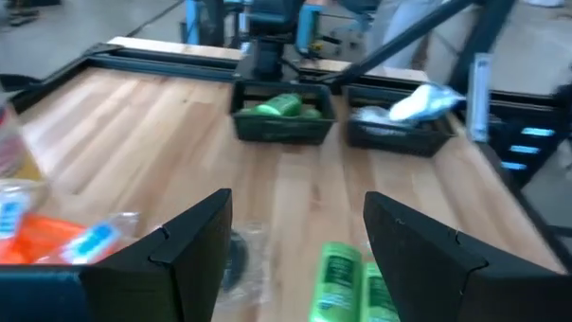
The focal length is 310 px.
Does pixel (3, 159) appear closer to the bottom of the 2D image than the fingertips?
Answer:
No.
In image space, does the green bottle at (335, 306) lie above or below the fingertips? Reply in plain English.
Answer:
The green bottle at (335, 306) appears below the fingertips in the camera image.
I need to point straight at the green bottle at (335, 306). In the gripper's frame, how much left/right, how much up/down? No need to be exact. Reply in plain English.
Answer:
Go 0.04 metres to the right and 0.15 metres down.
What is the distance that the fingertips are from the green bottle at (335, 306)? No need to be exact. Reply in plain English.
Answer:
Estimated at 0.18 metres.
